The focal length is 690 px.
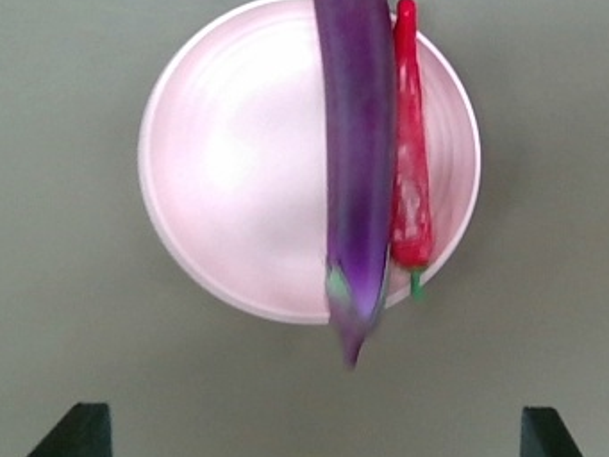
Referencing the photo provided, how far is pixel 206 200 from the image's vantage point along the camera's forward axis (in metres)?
0.43

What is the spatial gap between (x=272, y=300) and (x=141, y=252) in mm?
89

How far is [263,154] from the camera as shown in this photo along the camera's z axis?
1.378ft

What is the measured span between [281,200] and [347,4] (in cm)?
13.4

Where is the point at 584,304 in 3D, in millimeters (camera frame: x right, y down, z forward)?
(184, 50, 447)

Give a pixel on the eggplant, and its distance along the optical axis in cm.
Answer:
[358, 125], 36.3 cm

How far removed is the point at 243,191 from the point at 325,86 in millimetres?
94

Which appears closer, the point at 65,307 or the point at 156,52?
the point at 156,52

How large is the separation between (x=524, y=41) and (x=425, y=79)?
0.218 feet

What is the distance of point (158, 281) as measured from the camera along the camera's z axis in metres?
0.46

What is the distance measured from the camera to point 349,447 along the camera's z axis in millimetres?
493

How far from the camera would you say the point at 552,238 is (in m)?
0.43

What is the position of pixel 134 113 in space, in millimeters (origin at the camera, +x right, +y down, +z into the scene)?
(-102, -70, 424)

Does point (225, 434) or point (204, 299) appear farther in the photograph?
point (225, 434)

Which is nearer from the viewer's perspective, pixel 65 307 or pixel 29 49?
pixel 29 49

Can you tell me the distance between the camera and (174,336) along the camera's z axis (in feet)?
1.55

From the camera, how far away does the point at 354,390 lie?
0.48m

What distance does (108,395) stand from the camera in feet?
1.61
